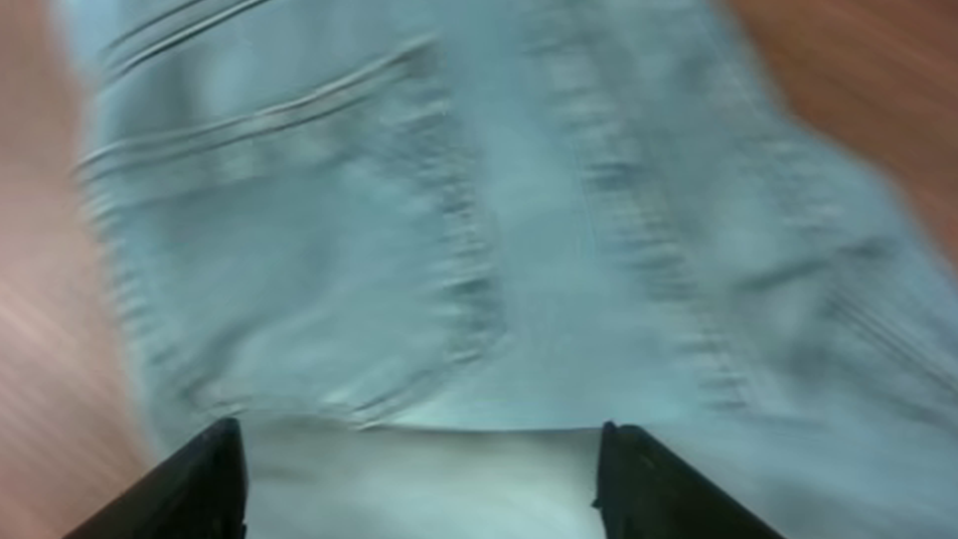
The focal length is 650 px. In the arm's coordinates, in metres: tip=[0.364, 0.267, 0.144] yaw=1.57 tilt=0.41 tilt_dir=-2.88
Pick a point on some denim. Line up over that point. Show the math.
Denim: pixel (485, 229)
Spot straight below the gripper: (483, 293)
Offset right in the image ≈ 0.000 m
Offset up in the image ≈ 0.024 m
Image right, in the arm's axes = (cos(yaw), sin(yaw)) = (cos(1.57), sin(1.57)) = (0.001, 1.000)
Image up, in the arm's axes = (-sin(yaw), cos(yaw)) = (-1.000, 0.001)
Move = offset right × image right + offset up × image up = 0.000 × (0.001, 1.000) + 0.024 × (-1.000, 0.001) = (-0.024, 0.000) m
Goal = tip + move = (0.364, 0.267) + (-0.024, 0.000) = (0.340, 0.267) m
Distance to move = √((-0.024)² + 0.000²) = 0.024 m
Lined up before moving (within 0.02 m)? 0.024 ≥ 0.02, so no
